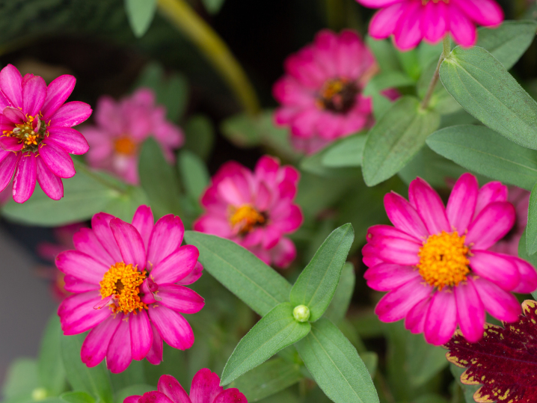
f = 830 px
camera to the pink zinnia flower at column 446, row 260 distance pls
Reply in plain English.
The pink zinnia flower at column 446, row 260 sits 21.0 cm from the camera.

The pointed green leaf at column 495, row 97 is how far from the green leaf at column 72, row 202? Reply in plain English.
Taking depth into account, the green leaf at column 72, row 202 and the pointed green leaf at column 495, row 97 are 14.1 cm apart.

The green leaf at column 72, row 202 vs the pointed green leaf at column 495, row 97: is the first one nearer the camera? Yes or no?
no

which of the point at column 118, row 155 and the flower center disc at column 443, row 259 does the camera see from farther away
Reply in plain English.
Of the point at column 118, row 155 and the flower center disc at column 443, row 259, the one sitting further away is the point at column 118, row 155.

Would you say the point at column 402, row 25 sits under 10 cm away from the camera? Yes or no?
no

